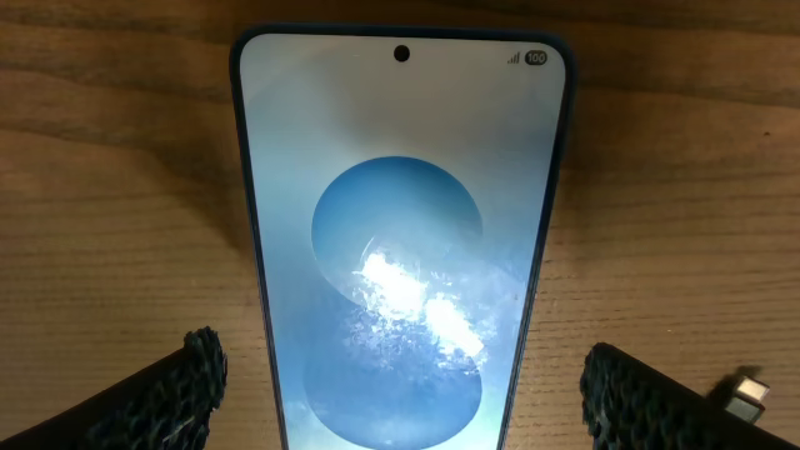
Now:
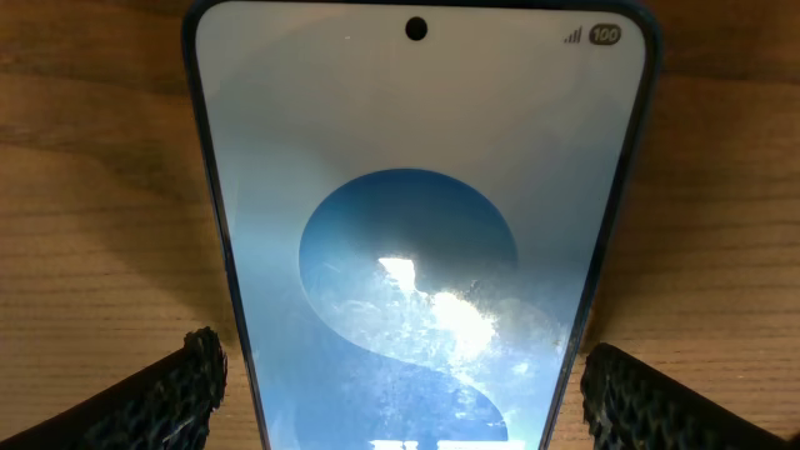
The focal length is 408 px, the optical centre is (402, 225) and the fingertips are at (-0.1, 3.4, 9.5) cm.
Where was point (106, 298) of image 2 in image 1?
[149, 270]
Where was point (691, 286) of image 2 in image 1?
[623, 253]
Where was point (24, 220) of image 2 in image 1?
[88, 204]
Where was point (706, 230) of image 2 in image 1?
[629, 207]
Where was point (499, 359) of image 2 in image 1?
[471, 313]
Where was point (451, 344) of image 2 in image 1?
[432, 301]
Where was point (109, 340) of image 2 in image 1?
[147, 308]
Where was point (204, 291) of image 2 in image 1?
[231, 263]
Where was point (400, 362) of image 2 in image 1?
[391, 318]
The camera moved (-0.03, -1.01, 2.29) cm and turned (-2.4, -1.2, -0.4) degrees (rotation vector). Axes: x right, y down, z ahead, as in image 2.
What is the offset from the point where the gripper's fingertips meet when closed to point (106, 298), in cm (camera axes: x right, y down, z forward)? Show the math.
Match in image 1: (149, 270)
Lens distortion: small
With the camera's turn undone = (149, 270) rotated by (2.4, 1.2, 0.4) degrees = (161, 251)
Disparity in x = 161 - 106 = 55 px
Pixels from centre = 161 - 402 = -241 px
Depth = (focal length * move right - pixels from centre * move ahead) / disparity = (408 * (-0.03) - (-241) * 2.29) / 55 = (-12.24 - (-551.89)) / 55 = 539.65 / 55 = 9.8 cm
Right of the camera = (x - centre x) * depth / focal length = (106 - 402) * 9.8 / 408 = -7.1 cm
Down from the camera = (y - centre y) * depth / focal length = (298 - 225) * 9.8 / 408 = 1.8 cm
Offset = (right, down, depth) - fingertips = (-7.1, 1.8, 9.8) - (-0.1, 3.4, 9.5) = (-7.0, -1.6, 0.3) cm
Between the fingers? no
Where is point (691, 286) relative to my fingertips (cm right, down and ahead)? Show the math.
Match in image 1: (623, 253)
Lens distortion: small
With the camera's turn undone = (623, 253) rotated by (2.4, 1.2, 0.4) degrees = (634, 238)
Disparity in x = 634 - 691 = -57 px
Pixels from centre = 634 - 402 = 232 px
Depth = (focal length * move right - pixels from centre * move ahead) / disparity = (408 * (-0.03) - 232 * 2.29) / (-57) = (-12.24 - 531.28) / (-57) = -543.52 / (-57) = 9.5 cm
Right of the camera = (x - centre x) * depth / focal length = (691 - 402) * 9.5 / 408 = 6.7 cm
Down from the camera = (y - centre y) * depth / focal length = (286 - 225) * 9.5 / 408 = 1.4 cm
Offset = (right, down, depth) - fingertips = (6.7, 1.4, 9.5) - (-0.1, 3.4, 9.5) = (6.8, -2.0, 0.0) cm
Between the fingers? no
